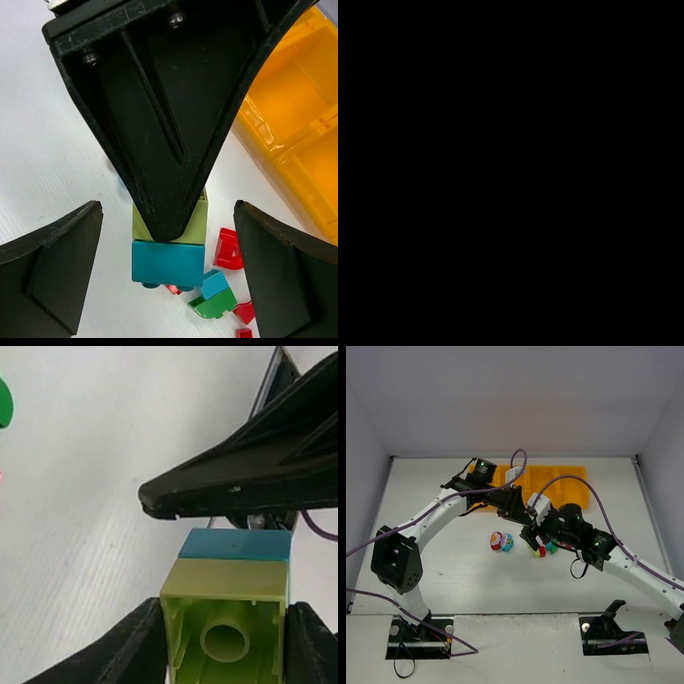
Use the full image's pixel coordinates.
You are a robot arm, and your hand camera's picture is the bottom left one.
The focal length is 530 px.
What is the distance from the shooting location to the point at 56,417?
366 mm

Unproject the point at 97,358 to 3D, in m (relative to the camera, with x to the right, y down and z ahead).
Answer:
(-0.049, -0.110, 0.391)

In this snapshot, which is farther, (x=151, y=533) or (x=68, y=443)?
(x=151, y=533)

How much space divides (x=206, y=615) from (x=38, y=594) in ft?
0.776

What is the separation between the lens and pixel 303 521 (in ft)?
1.978

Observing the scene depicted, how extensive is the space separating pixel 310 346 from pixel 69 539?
39.6cm

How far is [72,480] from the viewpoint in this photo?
37.4 cm

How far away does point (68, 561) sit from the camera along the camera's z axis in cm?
37.2

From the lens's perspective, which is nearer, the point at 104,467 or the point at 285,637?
the point at 285,637

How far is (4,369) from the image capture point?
0.340 metres

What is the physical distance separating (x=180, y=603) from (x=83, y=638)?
26.0cm

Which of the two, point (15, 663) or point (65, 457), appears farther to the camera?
point (65, 457)

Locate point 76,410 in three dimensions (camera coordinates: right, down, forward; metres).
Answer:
(-0.062, -0.071, 0.378)

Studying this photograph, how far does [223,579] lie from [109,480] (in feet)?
0.892

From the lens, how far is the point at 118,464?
40.4 centimetres

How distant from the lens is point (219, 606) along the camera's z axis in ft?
0.449

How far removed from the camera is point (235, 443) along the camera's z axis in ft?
0.477

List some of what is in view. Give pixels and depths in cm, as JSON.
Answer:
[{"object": "teal-blue brick", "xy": [235, 545], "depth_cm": 15.1}]
